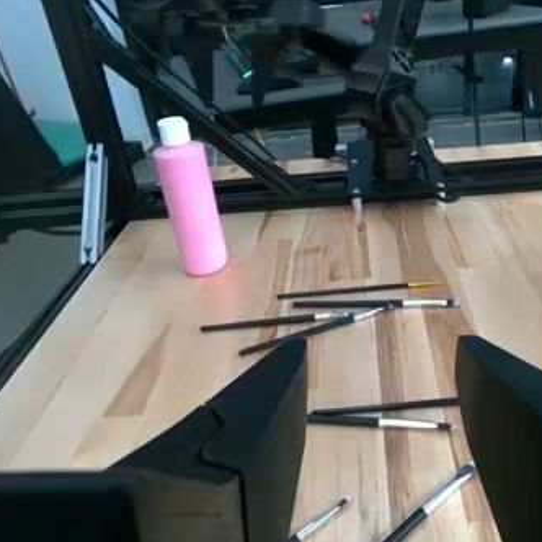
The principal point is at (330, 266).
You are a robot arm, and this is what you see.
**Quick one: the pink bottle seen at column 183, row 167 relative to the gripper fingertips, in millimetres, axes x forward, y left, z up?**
(397, 161, 111)

